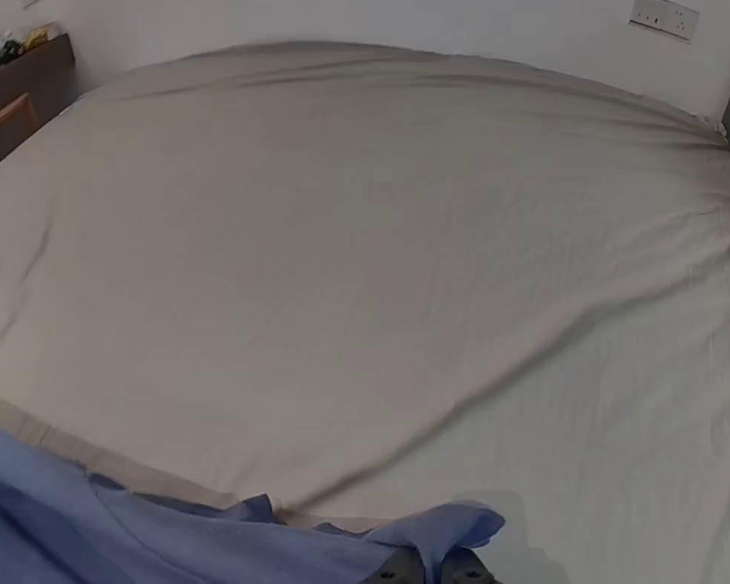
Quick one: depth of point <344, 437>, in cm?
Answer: around 32.4 cm
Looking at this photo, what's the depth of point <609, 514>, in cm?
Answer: around 25.6 cm
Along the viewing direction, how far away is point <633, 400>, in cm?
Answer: around 32.3 cm
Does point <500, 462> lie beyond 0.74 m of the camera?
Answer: no
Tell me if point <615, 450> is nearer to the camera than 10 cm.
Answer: no
